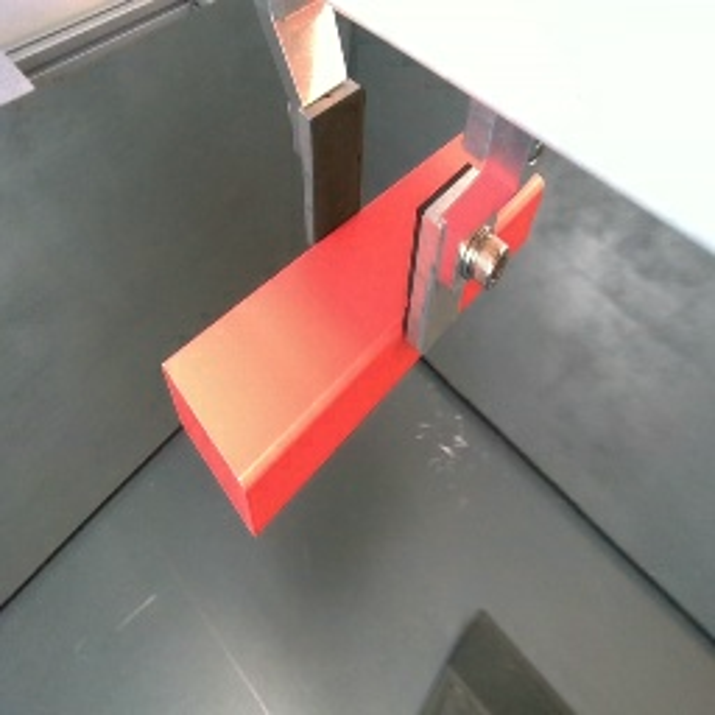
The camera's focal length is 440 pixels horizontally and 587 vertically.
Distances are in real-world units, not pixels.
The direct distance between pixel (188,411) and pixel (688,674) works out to 39.4 cm.
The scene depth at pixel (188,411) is 13.1 cm.
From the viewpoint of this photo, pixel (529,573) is 34.7 cm away.
